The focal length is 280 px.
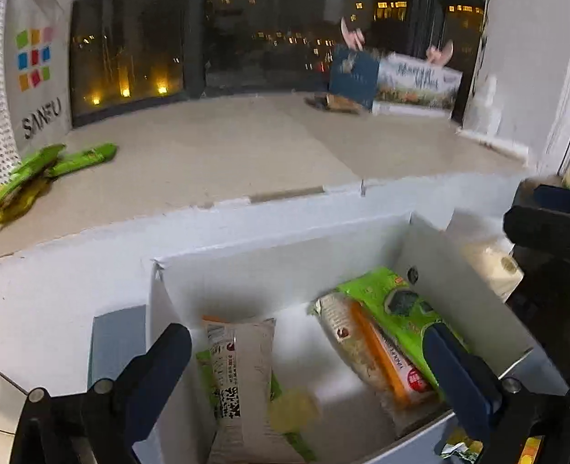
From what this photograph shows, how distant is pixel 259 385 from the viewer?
0.202 metres

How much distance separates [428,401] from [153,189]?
0.362 m

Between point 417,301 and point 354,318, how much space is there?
0.068m

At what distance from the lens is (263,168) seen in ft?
1.145

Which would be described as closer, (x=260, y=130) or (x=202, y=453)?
(x=202, y=453)

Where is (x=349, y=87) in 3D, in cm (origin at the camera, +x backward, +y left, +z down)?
(-65.3, -16.0, -37.9)

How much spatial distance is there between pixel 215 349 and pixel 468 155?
541 millimetres

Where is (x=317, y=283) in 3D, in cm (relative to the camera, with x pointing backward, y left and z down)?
(-31.0, -3.6, 5.7)

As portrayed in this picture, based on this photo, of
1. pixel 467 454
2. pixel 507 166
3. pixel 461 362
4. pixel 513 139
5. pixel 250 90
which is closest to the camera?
pixel 461 362

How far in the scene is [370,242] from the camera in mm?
300

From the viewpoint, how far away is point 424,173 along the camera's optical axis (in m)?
0.366

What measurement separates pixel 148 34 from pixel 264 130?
475mm

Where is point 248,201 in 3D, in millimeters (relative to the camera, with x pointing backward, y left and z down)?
(-296, 39, -32)

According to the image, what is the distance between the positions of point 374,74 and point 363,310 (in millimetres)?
542

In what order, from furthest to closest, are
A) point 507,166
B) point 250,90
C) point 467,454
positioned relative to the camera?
point 250,90, point 507,166, point 467,454

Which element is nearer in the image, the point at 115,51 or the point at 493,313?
the point at 493,313

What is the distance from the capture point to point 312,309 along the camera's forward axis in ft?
1.040

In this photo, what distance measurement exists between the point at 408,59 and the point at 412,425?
0.698 m

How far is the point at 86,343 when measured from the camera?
0.322m

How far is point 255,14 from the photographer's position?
23.06 inches

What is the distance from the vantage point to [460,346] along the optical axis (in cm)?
7.8

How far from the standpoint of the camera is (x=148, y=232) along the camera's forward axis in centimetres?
26.9
